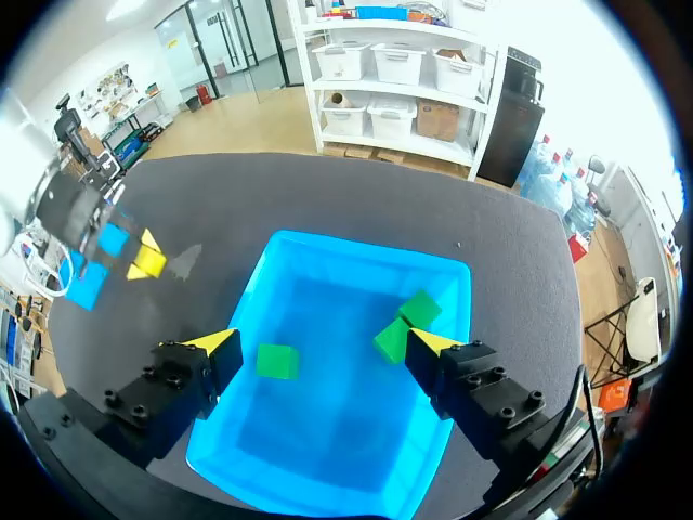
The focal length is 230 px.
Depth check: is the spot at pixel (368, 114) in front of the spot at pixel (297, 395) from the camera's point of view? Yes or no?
no
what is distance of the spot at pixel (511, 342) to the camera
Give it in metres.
about 0.178 m
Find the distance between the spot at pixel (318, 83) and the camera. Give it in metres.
about 1.104 m
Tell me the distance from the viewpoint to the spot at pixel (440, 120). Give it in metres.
about 1.167 m
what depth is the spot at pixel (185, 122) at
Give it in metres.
about 2.694 m
